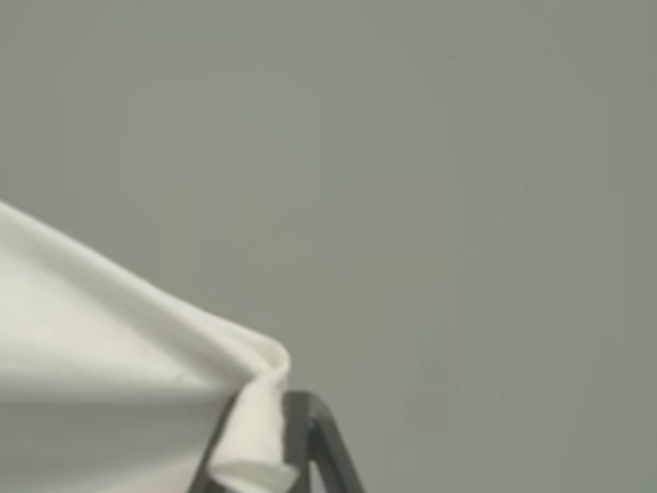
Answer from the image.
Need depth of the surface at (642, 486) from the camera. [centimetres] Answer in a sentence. The camera sees the surface at (642, 486) at a depth of 37.3 cm.
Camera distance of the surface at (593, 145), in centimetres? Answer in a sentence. The surface at (593, 145) lies at roughly 32.0 cm from the camera.
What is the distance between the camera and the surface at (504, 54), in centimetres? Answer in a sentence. The surface at (504, 54) appears at a camera distance of 30.7 cm.
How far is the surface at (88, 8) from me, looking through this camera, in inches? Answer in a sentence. The distance between the lens and the surface at (88, 8) is 11.2 in.
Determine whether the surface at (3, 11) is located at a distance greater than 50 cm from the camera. No.
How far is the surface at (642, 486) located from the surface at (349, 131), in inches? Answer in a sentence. The distance from the surface at (642, 486) to the surface at (349, 131) is 9.1 in.
